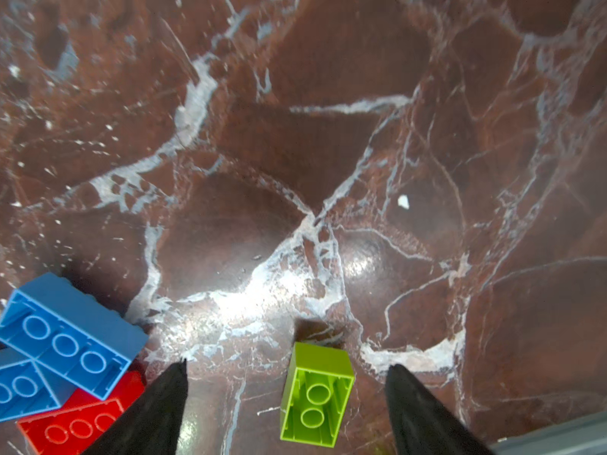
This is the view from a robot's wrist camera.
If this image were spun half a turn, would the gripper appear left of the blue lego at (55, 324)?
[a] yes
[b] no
a
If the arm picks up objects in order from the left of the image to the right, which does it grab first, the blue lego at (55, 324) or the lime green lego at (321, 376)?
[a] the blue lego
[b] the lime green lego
a
